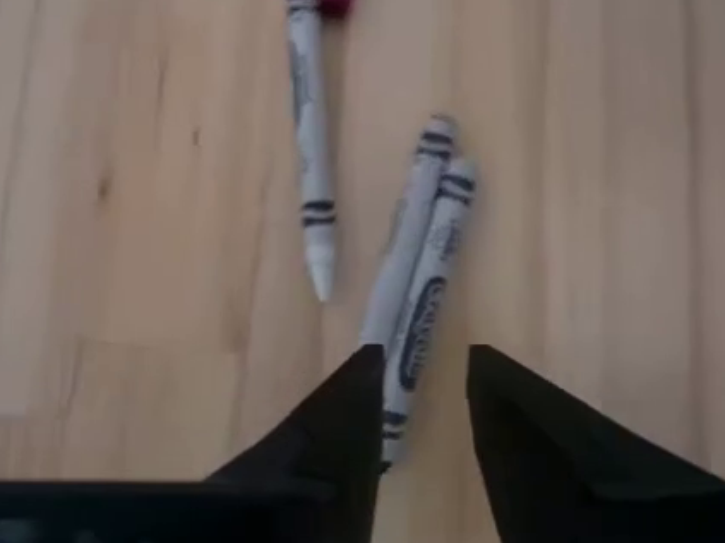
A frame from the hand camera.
I'd like the distance from the camera to the point at column 136, row 459. In cm, please. Answer: 14.5 centimeters
The point at column 715, row 117 — depth in cm? Answer: 13.8 centimeters
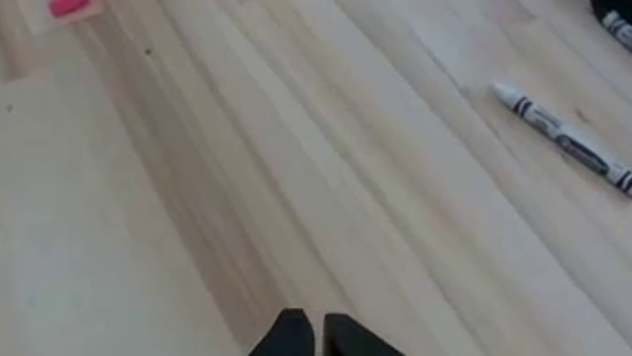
I'd like the distance from the camera to the point at column 124, row 301. In cm, please. Answer: 24.4 centimeters
The point at column 195, row 21 — depth in cm? Answer: 33.8 centimeters
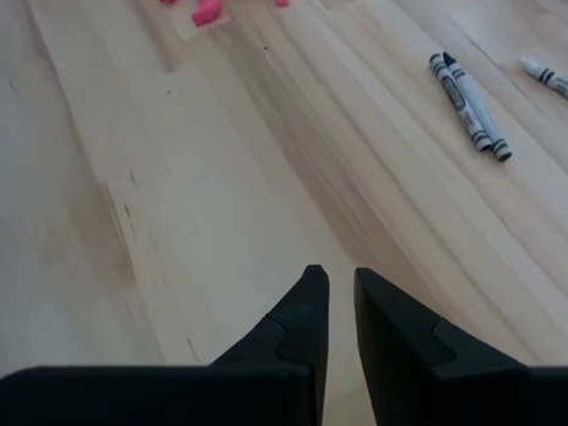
I'd like the distance from the camera to the point at column 460, row 25. In cm, please. Answer: 29.1 centimeters
The point at column 479, row 319 — depth in cm? Answer: 20.0 centimeters
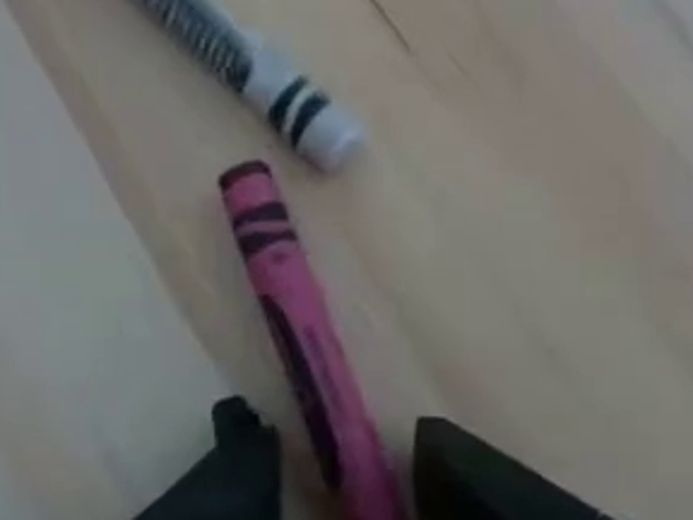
I'd like the distance from the camera to the point at column 629, row 424. In cm, please. Answer: 11.3 centimeters
The point at column 516, row 374 — depth in cm? Answer: 11.3 centimeters
